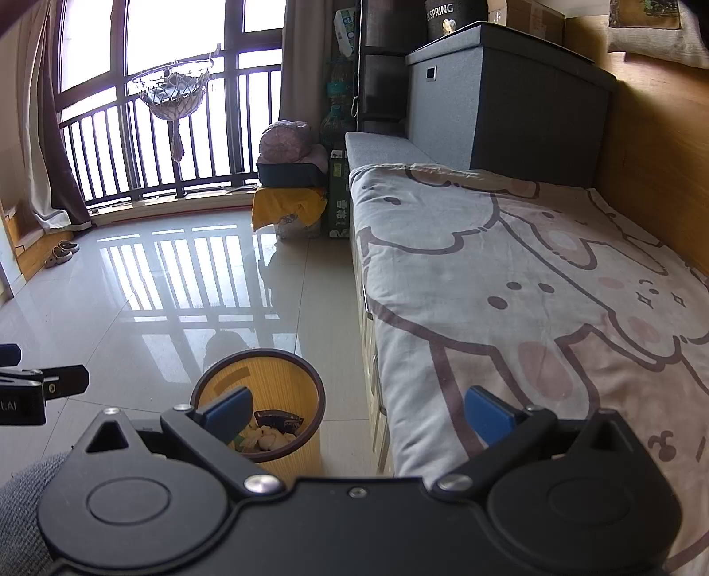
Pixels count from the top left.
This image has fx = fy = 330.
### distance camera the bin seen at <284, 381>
~656 mm

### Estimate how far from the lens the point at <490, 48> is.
~449 mm

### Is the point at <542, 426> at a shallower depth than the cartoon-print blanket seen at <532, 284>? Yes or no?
yes

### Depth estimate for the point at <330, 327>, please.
~1088 mm

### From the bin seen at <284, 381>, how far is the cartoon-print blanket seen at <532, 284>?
~510 mm

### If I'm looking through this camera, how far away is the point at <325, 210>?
~1523 mm

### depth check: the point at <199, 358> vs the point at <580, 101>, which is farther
the point at <199, 358>

